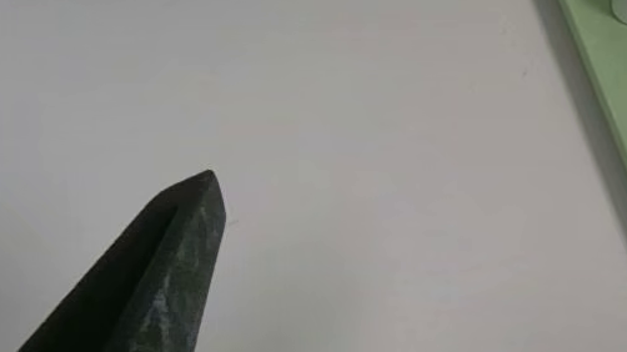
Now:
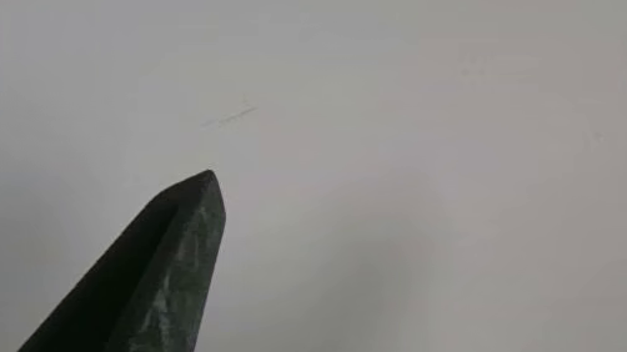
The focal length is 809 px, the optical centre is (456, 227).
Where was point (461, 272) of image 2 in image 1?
out of view
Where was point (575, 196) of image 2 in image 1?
[525, 291]
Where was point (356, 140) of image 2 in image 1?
[329, 244]
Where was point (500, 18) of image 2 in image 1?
[456, 132]
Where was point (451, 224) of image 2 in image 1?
[415, 317]
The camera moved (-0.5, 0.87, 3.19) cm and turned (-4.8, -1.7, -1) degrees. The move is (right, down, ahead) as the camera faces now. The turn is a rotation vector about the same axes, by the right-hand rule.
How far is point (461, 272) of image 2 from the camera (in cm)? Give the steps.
Same point in image 1: out of view, so can't triangulate
Depth ≈ 25.5 cm
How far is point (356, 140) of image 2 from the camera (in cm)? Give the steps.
Same point in image 1: (329, 244)
Lens distortion: small
Corrected for the turn = (329, 244) rotated by (4.8, 1.7, 1) degrees = (354, 174)
Parallax in y = 174 − 140 = 34 px
Pixels from centre = 174 − 227 = -53 px
Depth = (focal length × move down − pixels from centre × move ahead) ÷ parallax = (809 × 0.87 − (-53) × 3.19) ÷ 34 = (703.83 − (-169.07)) ÷ 34 = 872.9 ÷ 34 = 25.7 cm
